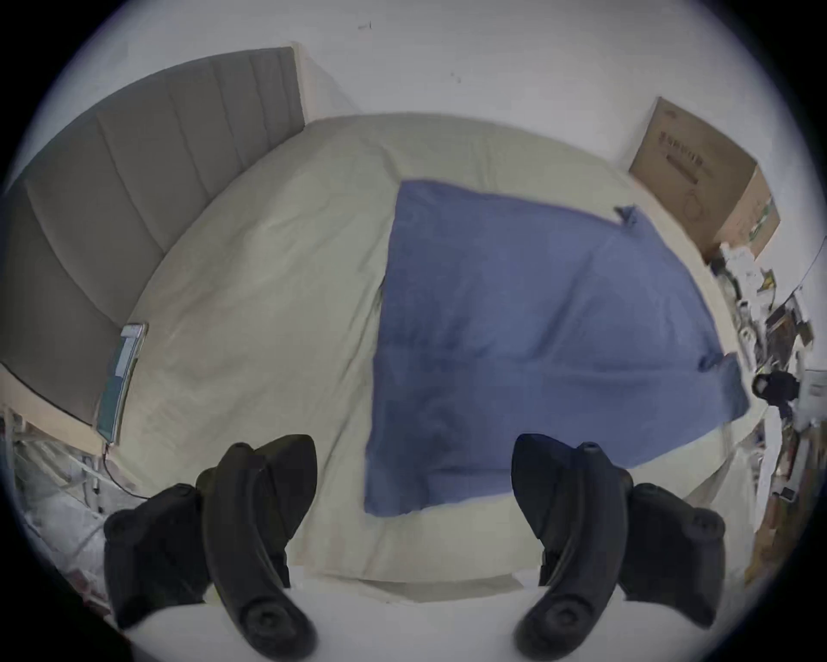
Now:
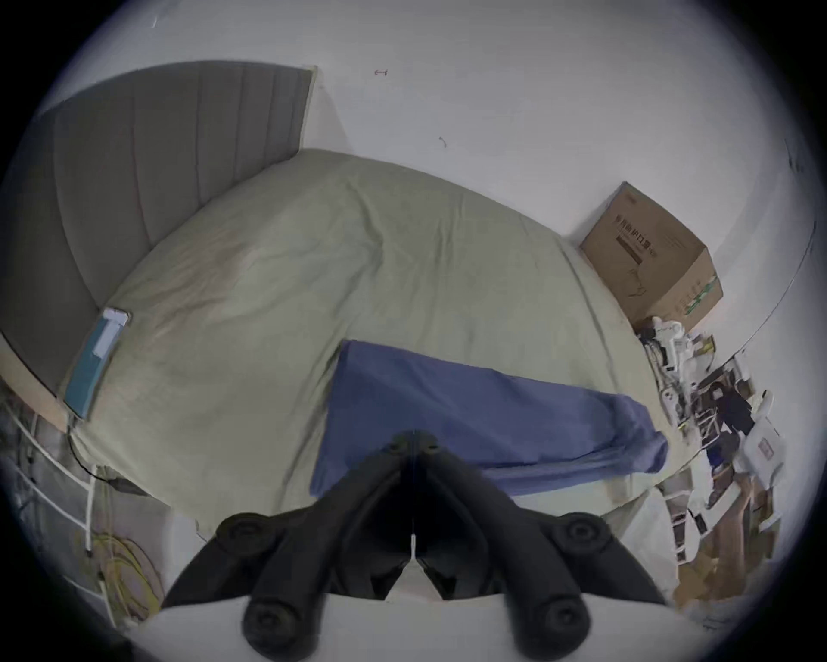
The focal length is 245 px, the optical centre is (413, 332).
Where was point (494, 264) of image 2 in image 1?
[547, 188]
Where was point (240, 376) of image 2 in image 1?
[257, 362]
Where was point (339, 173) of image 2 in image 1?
[350, 131]
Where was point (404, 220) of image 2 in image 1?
[432, 157]
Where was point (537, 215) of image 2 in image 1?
[577, 139]
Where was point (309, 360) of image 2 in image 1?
[338, 328]
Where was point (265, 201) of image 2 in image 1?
[274, 174]
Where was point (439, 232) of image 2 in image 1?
[476, 162]
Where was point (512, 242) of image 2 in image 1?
[559, 166]
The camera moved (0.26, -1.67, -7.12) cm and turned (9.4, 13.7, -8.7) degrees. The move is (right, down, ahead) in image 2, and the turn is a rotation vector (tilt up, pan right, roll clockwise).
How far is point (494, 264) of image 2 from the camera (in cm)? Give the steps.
In image 1: (547, 188)
Lens distortion: too large to triangulate
Estimated depth ≈ 54.9 cm
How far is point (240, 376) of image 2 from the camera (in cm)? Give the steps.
In image 1: (257, 362)
Lens distortion: too large to triangulate
Estimated depth ≈ 21.3 cm
